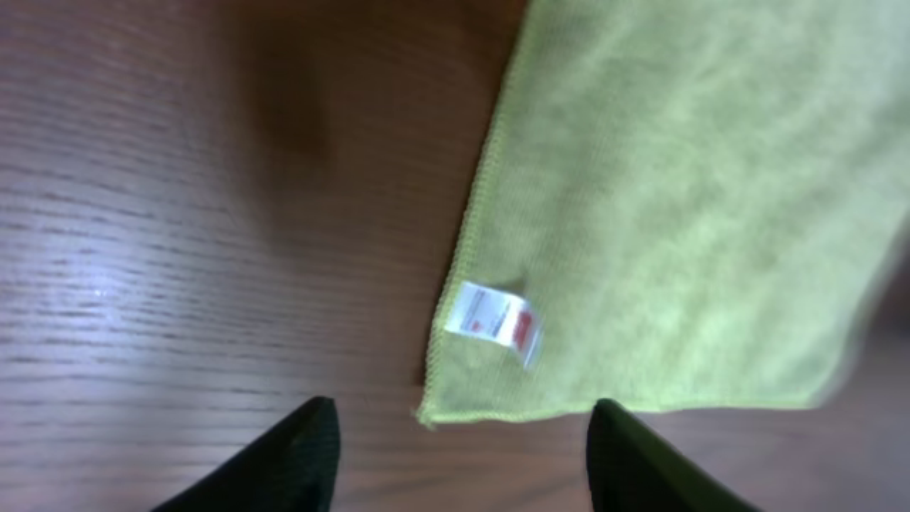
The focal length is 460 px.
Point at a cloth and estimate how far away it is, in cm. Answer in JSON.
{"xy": [687, 214], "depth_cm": 20.7}
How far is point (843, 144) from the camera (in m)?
0.234
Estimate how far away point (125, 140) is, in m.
0.118
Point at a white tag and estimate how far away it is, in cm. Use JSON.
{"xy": [491, 315], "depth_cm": 18.2}
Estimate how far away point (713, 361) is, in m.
0.256
